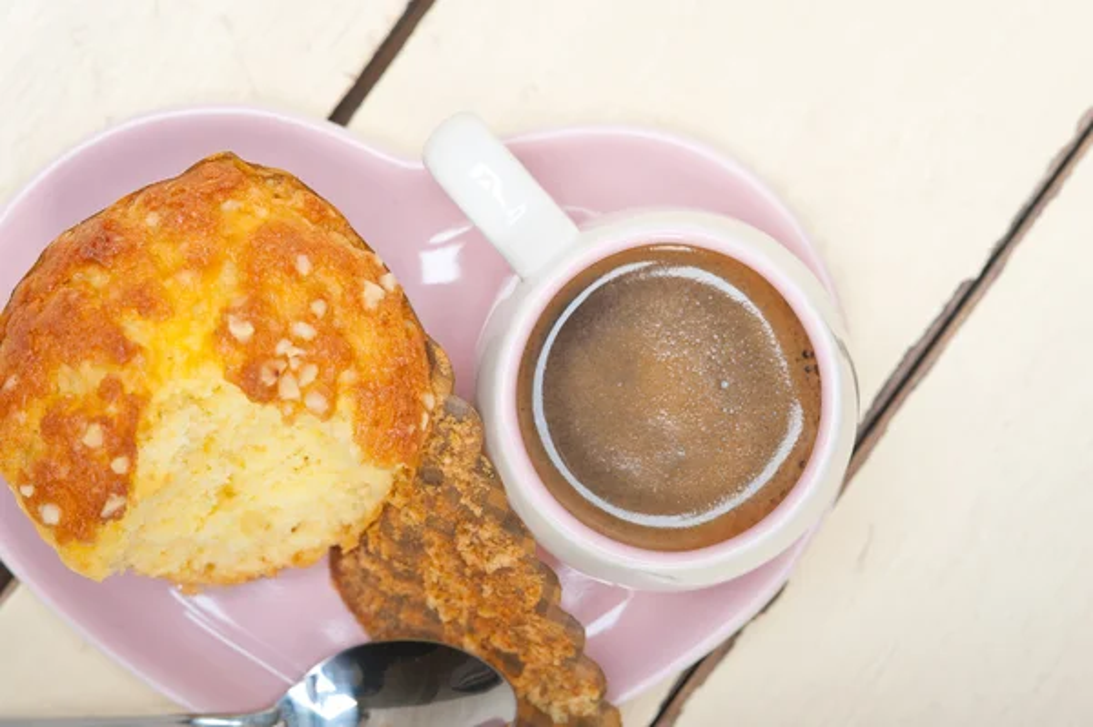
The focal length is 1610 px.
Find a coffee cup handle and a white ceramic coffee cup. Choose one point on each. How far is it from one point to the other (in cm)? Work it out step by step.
Coffee cup handle: pixel (498, 194), depth ≈ 25.5 cm
White ceramic coffee cup: pixel (549, 274), depth ≈ 26.1 cm
Offset in the image plane ≈ 1.5 cm
Depth offset = 26.1 - 25.5 = 0.6 cm
Straight-line distance = √(offset in the image plane² + depth offset²) = √(1.5² + 0.6²) = 1.6 cm
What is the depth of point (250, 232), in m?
0.258
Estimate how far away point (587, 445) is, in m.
0.273
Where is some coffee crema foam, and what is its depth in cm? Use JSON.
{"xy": [667, 398], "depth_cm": 27.1}
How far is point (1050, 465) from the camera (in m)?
0.307
